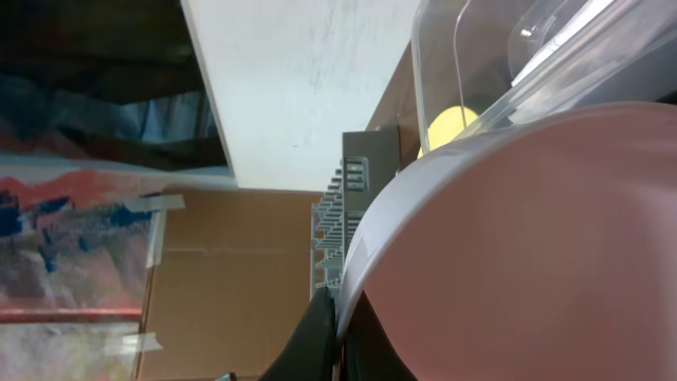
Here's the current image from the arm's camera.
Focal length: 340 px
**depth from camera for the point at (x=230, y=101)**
0.735 m

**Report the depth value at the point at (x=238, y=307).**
1.060 m

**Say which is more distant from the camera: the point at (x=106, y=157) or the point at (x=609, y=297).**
The point at (x=106, y=157)

